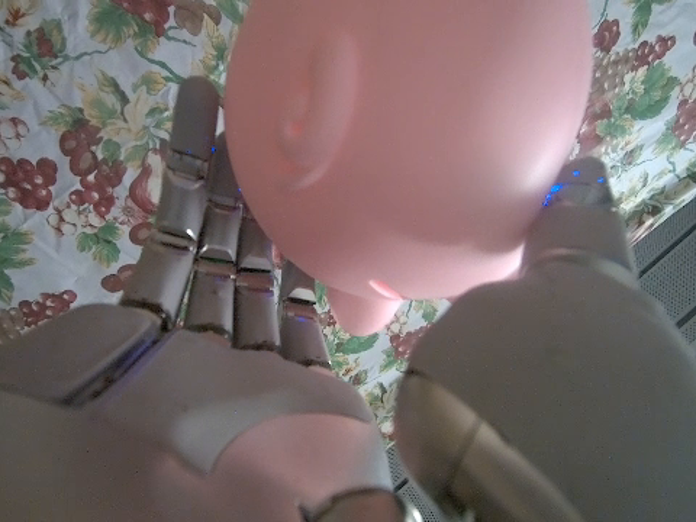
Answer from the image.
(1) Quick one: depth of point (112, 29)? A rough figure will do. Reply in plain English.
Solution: By my estimate, point (112, 29) is 13 inches from the camera.
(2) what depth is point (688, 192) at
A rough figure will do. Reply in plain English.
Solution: The range from the camera to point (688, 192) is 27 inches.
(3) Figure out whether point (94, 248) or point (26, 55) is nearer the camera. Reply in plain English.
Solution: Comparing point (26, 55) with point (94, 248), the nearer to the camera is point (26, 55).
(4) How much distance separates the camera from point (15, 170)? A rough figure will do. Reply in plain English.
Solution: The distance between the lens and point (15, 170) is 13 inches.
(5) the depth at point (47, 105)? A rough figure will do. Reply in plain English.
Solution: In camera coordinates, point (47, 105) has a depth of 13 inches.
